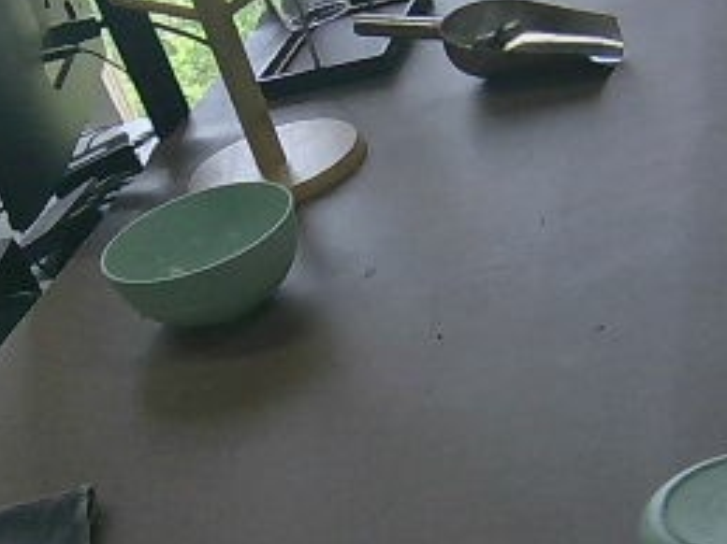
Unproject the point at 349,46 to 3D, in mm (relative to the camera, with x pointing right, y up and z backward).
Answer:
(-14, 215, -1270)

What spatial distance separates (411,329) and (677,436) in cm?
20.7

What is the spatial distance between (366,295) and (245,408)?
4.76 inches

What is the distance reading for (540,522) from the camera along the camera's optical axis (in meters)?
0.579

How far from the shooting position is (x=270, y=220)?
88.6cm

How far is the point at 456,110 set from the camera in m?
1.058

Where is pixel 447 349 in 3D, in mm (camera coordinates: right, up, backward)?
(48, -44, -738)

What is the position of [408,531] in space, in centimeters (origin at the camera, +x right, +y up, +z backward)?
(2.1, -12.1, -60.3)

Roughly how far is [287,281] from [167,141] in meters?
0.382

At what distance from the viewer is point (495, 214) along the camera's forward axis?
2.846ft

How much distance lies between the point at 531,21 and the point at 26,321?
483mm

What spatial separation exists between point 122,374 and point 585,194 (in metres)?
0.321

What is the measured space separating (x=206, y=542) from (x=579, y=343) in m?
0.224

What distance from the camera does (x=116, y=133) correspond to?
4.779ft

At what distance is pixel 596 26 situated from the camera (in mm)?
1071

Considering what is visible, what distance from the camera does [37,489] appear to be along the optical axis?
2.421 ft

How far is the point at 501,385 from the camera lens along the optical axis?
2.254 ft

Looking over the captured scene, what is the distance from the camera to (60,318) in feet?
3.071
